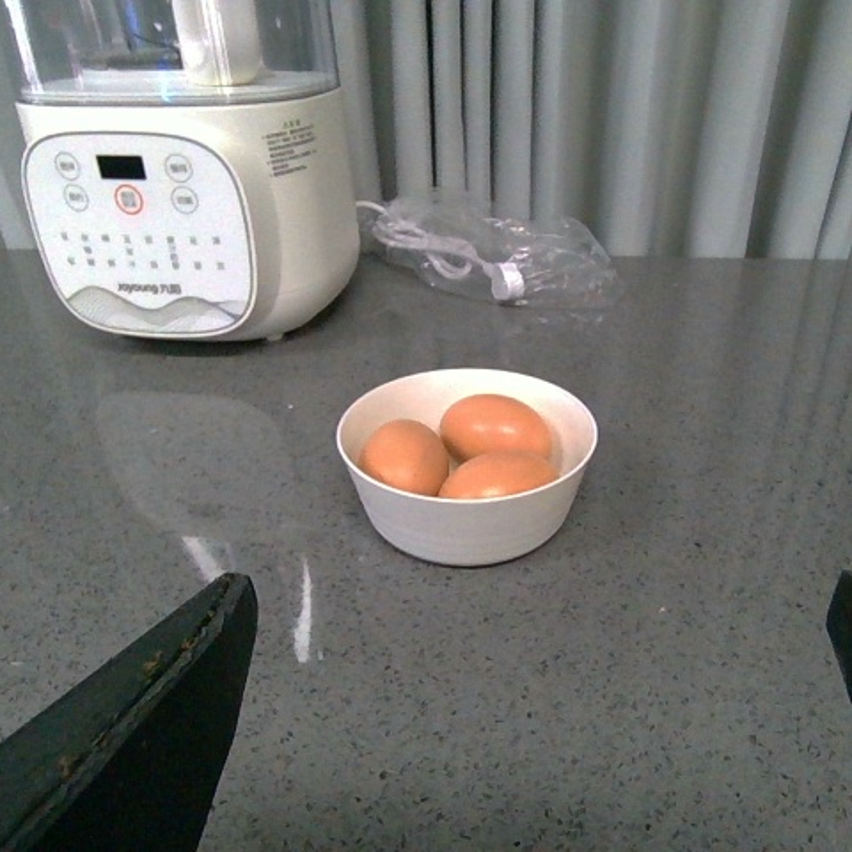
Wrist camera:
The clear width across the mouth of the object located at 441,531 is 0.11 metres.
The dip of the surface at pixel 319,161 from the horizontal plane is 89°.
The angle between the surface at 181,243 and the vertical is 1°.
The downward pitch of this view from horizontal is 30°.
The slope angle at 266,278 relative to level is 85°.
